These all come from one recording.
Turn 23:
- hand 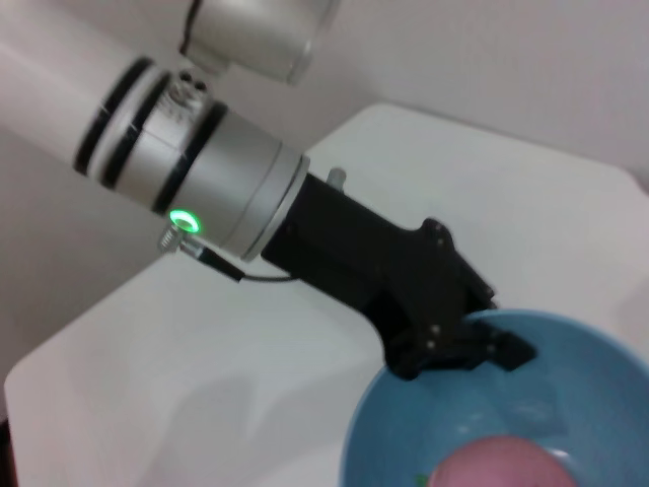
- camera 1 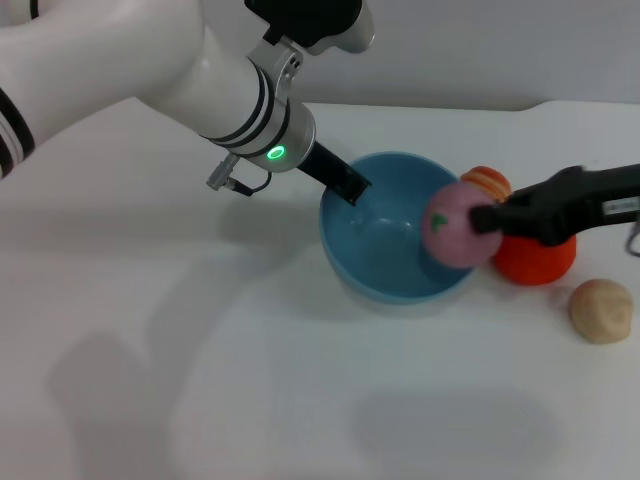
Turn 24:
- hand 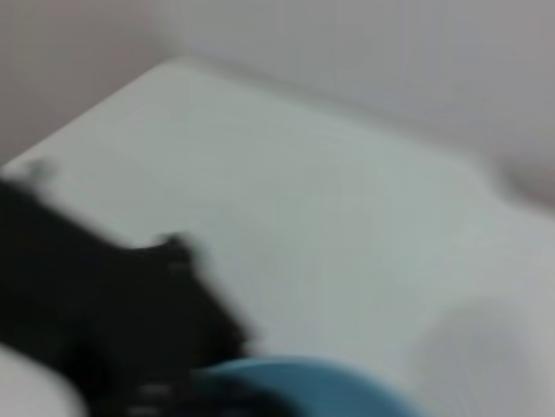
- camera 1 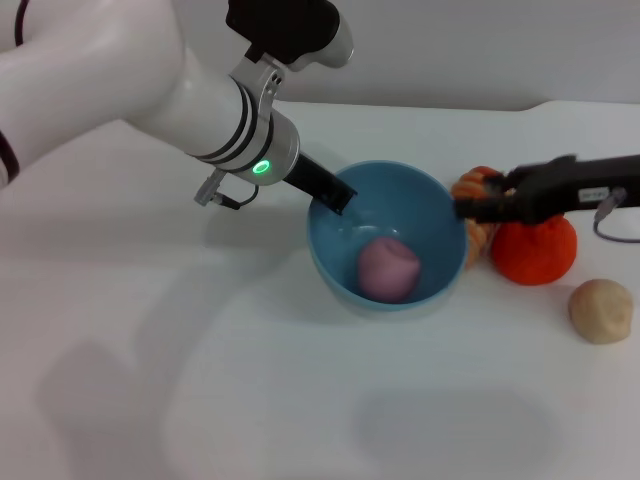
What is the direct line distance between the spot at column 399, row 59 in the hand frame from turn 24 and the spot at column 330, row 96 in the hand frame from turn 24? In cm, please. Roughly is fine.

Somewhere around 9cm.

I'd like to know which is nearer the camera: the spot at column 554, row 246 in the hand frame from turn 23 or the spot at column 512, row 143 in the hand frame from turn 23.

The spot at column 554, row 246 in the hand frame from turn 23 is in front.

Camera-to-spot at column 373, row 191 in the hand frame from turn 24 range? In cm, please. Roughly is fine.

The spot at column 373, row 191 in the hand frame from turn 24 sits about 54cm away.

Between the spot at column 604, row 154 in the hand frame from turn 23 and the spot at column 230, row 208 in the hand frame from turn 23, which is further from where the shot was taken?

The spot at column 604, row 154 in the hand frame from turn 23 sits farther back.

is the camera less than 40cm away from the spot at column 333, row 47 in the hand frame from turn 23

Nope

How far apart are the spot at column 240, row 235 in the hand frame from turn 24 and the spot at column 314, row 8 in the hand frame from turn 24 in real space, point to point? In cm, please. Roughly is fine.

Around 18cm.

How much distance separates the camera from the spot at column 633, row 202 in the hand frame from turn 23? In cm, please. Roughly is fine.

Maybe 50cm.

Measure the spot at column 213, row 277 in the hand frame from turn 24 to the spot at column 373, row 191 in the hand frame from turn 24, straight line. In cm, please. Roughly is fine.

They're about 12cm apart.

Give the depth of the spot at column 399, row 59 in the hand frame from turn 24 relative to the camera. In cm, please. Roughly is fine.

Maybe 57cm.

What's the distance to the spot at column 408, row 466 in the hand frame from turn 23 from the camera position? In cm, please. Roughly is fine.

It's about 38cm away.

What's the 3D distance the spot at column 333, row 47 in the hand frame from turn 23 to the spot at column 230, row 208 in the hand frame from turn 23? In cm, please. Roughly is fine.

roughly 54cm

